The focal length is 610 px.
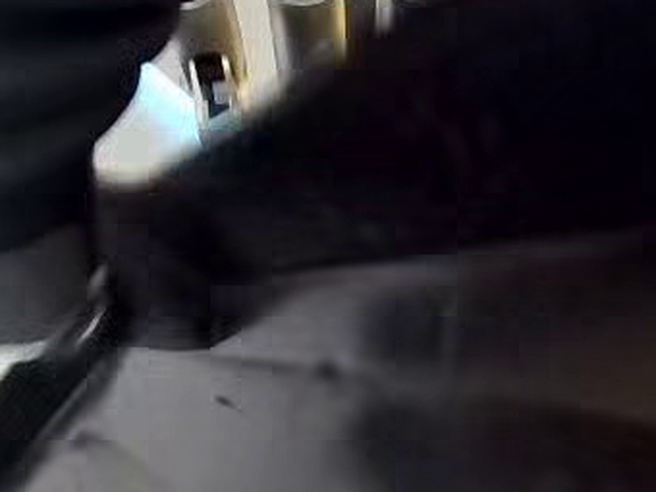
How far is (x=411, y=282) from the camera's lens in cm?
11.2

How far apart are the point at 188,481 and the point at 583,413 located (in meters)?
0.076

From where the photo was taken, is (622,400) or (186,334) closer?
(622,400)

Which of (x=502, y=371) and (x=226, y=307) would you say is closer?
(x=502, y=371)

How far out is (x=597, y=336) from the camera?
0.084 meters

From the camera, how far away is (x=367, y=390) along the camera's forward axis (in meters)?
0.106

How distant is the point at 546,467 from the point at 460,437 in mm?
14

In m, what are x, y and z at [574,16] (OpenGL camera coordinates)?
(0.035, 0.033, -0.082)

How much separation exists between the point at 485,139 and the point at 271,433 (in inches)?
2.57

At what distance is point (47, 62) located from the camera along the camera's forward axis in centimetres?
7.6

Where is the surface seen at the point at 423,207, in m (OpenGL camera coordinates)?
(0.018, 0.007, -0.110)

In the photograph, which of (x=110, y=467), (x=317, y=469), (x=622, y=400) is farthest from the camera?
(x=110, y=467)

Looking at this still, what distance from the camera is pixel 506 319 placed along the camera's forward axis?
0.313 feet

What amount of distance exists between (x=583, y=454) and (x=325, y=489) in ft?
0.138

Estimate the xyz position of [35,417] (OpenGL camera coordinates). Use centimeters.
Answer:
(-6.7, -3.9, -15.0)

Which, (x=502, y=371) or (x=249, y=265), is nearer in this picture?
(x=502, y=371)

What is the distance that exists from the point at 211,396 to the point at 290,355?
2.1cm

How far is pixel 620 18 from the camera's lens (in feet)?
0.289

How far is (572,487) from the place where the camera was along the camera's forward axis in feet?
0.253

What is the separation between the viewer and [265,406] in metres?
0.120

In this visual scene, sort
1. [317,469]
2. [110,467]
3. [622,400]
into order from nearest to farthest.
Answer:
[622,400]
[317,469]
[110,467]

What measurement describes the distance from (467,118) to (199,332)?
81 millimetres

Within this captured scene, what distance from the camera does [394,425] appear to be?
0.099 m
